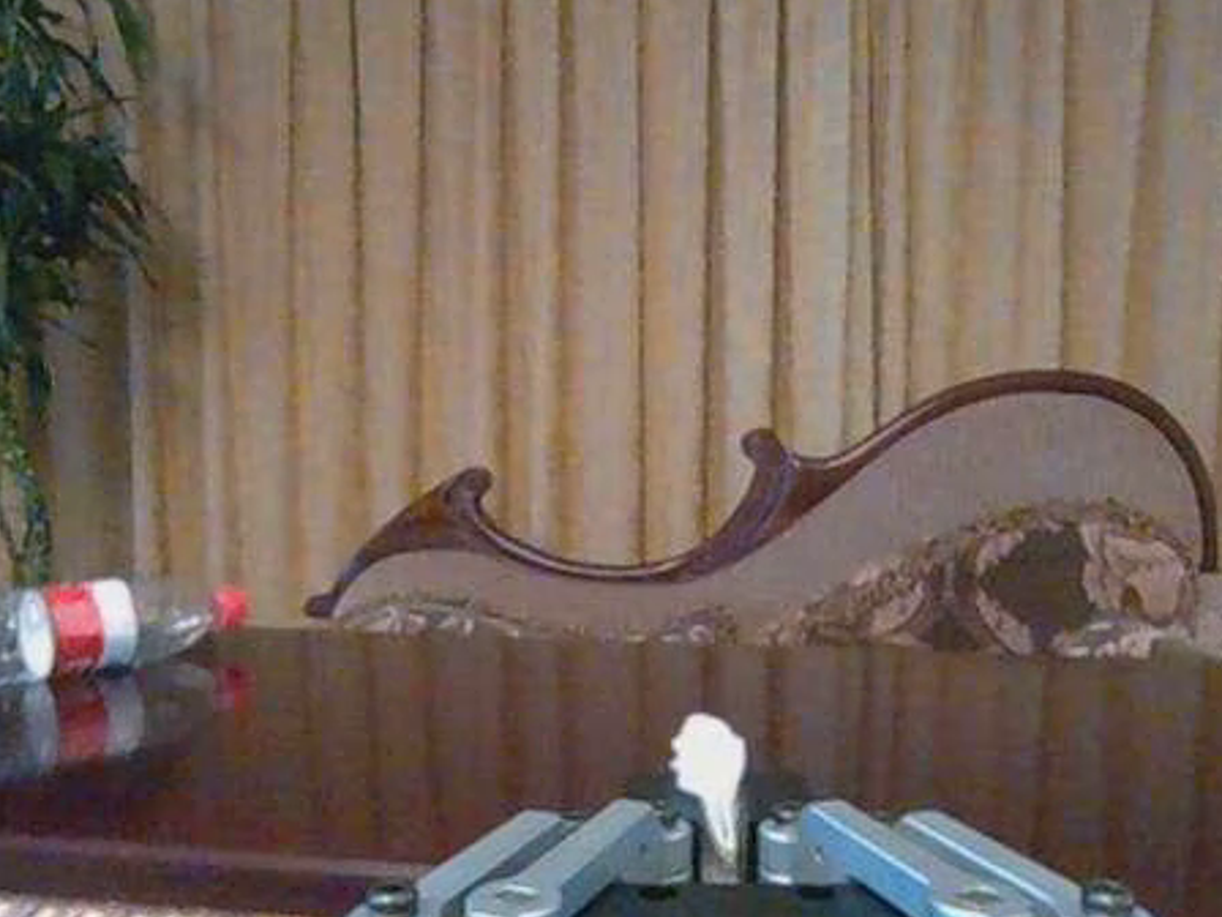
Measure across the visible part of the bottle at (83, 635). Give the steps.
Actual size ≈ 5.8 cm
Edges: (77, 585), (88, 669)
Size in pixels = √((88 − 77)² + (669 − 585)²) = 85 px
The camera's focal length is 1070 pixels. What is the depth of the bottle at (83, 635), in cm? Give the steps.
Depth = focal length × actual size / size in pixels = 1070 × 5.8 / 85 = 73.0 cm
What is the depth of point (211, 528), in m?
2.718
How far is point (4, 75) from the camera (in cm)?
201.2
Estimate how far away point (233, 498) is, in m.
2.726
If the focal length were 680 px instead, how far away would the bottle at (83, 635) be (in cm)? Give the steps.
Depth = focal length × actual size / size in pixels = 680 × 5.8 / 85 = 46.4 cm
